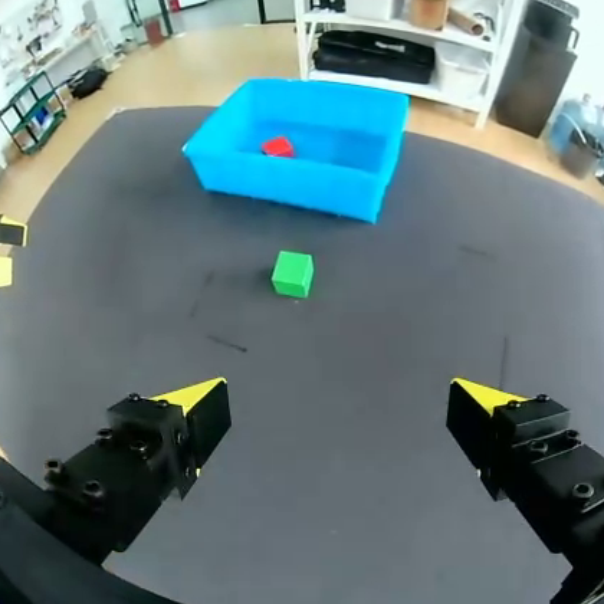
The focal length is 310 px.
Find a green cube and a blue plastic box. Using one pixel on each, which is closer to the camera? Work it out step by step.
Green cube: at (294, 273), depth ≈ 26.4 cm
Blue plastic box: at (344, 130), depth ≈ 38.9 cm
Comparison: 26.4 < 38.9
Closer: green cube
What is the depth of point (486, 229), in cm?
32.7
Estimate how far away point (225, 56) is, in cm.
194.4
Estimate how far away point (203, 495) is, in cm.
19.4
